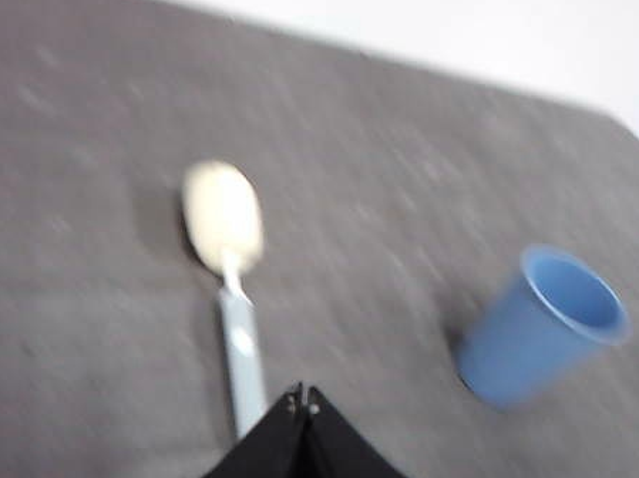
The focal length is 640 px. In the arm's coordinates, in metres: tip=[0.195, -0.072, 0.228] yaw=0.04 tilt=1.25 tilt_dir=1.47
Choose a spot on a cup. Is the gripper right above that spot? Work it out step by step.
Cup: pixel (544, 327)
Where the gripper would land: below the picture
Gap right in the picture ≈ 0.226 m
Gap up in the picture ≈ 0.225 m
Picture right, in the arm's axes = (cos(yaw), sin(yaw)) = (cos(0.04), sin(0.04)) = (0.999, 0.040)
Picture up, in the arm's axes = (-sin(yaw), cos(yaw)) = (-0.040, 0.999)
Move = gap right × picture right + gap up × picture up = 0.226 × (0.999, 0.040) + 0.225 × (-0.040, 0.999) = (0.217, 0.234) m
Target = tip + move = (0.195, -0.072) + (0.217, 0.234) = (0.412, 0.162) m
Length of the move = √(0.217² + 0.234²) = 0.319 m
Lined up (within 0.02 m)? 0.319 ≥ 0.02, so no
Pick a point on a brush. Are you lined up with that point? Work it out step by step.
Brush: pixel (231, 285)
Where the gripper would land: below the picture
Gap right in the picture ≈ 0.024 m
Gap up in the picture ≈ 0.253 m
Picture right, in the arm's axes = (cos(yaw), sin(yaw)) = (cos(0.04), sin(0.04)) = (0.999, 0.040)
Picture up, in the arm's axes = (-sin(yaw), cos(yaw)) = (-0.040, 0.999)
Move = gap right × picture right + gap up × picture up = 0.024 × (0.999, 0.040) + 0.253 × (-0.040, 0.999) = (0.014, 0.254) m
Target = tip + move = (0.195, -0.072) + (0.014, 0.254) = (0.209, 0.182) m
Length of the move = √(0.014² + 0.254²) = 0.254 m
Lined up (within 0.02 m)? 0.254 ≥ 0.02, so no
